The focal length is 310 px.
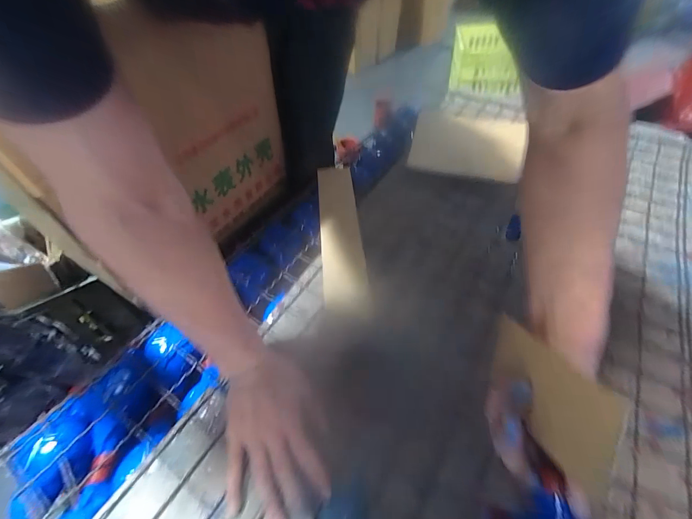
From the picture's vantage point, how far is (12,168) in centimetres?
31.3

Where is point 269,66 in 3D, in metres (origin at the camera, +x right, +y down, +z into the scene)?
(-0.130, -0.327, 0.530)

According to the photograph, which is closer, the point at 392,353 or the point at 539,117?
the point at 539,117

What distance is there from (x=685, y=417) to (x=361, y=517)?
0.395 m

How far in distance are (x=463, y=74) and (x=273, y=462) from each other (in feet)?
4.493

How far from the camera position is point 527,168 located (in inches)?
12.65

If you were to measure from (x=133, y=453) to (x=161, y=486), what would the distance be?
2.94 inches

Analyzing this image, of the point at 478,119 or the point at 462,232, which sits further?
the point at 478,119

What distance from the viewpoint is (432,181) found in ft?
2.312

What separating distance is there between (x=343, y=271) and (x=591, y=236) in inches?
12.93

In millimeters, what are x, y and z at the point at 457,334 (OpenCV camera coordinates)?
(161, 109, 453)

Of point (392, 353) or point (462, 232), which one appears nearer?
point (392, 353)

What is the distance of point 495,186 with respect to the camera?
25.97 inches

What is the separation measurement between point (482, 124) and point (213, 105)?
676 mm

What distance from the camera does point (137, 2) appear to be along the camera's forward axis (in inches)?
13.18

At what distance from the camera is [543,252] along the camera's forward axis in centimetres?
29.2

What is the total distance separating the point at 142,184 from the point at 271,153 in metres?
0.424

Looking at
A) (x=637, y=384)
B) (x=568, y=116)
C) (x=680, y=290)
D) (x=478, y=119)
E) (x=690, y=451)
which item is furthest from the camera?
(x=478, y=119)

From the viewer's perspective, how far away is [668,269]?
1.723 ft

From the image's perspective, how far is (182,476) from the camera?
0.340m

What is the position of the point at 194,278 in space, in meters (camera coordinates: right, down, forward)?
(-0.146, 0.019, 0.301)

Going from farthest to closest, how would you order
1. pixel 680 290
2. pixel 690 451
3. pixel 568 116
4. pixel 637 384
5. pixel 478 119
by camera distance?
1. pixel 478 119
2. pixel 680 290
3. pixel 637 384
4. pixel 690 451
5. pixel 568 116

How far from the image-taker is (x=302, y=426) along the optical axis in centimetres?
35.2
